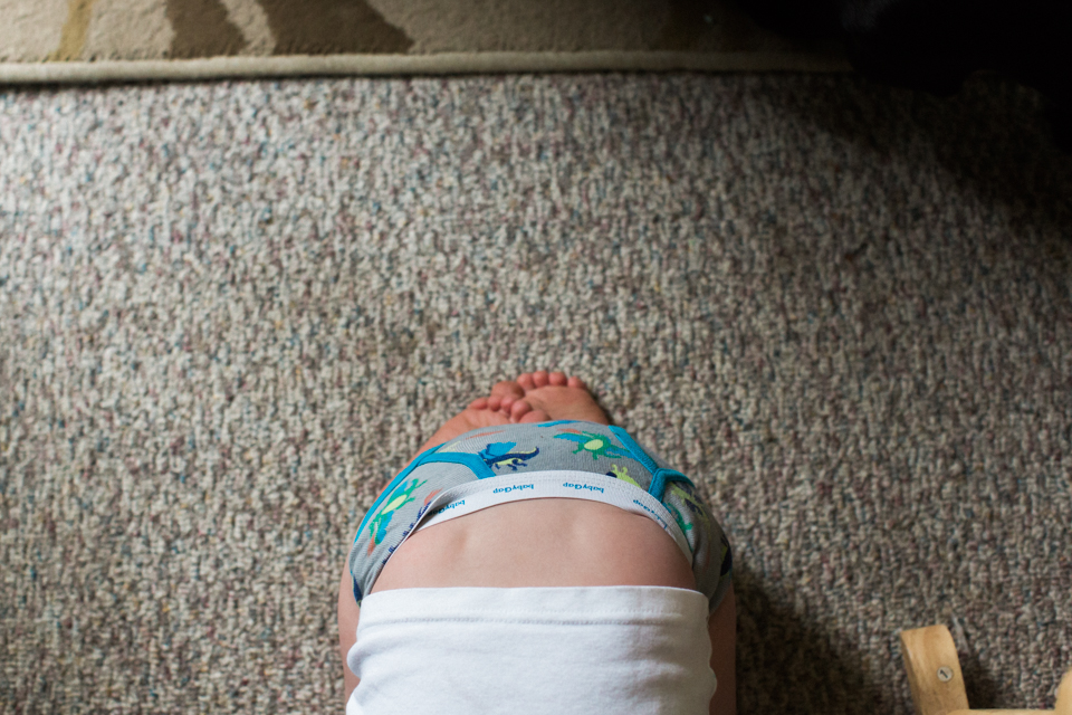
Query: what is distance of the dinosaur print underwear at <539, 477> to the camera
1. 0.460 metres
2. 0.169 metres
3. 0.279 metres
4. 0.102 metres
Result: 1
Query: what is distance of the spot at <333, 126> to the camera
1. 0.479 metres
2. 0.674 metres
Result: 2
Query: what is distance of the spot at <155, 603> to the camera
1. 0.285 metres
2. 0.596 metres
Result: 2
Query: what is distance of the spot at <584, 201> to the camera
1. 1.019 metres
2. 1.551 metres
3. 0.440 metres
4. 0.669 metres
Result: 4
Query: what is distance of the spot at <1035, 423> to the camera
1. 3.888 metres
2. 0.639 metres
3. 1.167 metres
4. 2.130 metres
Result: 2
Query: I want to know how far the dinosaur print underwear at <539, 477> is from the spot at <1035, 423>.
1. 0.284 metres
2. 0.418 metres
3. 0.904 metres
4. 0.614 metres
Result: 2
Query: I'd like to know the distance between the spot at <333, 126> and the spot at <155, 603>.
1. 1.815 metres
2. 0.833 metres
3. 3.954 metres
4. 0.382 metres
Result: 4
